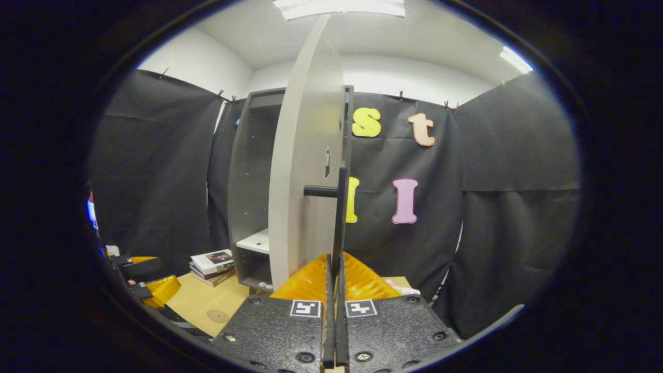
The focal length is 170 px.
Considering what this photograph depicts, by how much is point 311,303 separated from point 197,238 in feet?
2.12

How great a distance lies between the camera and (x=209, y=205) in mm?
485

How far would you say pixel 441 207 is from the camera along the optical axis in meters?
0.47

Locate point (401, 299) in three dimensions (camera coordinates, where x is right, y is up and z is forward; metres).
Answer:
(0.033, -0.059, 0.058)

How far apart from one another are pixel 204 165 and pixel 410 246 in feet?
2.60

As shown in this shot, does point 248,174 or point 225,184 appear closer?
point 248,174

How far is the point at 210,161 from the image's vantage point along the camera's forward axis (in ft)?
1.57

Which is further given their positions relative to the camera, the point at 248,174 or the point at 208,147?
the point at 208,147

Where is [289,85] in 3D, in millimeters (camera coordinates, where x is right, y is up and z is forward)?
(-31, 87, 95)

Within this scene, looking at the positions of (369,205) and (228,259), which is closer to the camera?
(228,259)

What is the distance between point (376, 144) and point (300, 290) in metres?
0.50

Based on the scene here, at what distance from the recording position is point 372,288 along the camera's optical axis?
78 mm

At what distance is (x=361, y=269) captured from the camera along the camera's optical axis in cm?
10.2

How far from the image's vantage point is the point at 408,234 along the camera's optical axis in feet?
1.58

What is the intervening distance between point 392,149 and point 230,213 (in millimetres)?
475

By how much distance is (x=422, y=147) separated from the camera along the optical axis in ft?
1.56

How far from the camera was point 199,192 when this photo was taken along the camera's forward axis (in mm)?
461

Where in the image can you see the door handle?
(339,218)
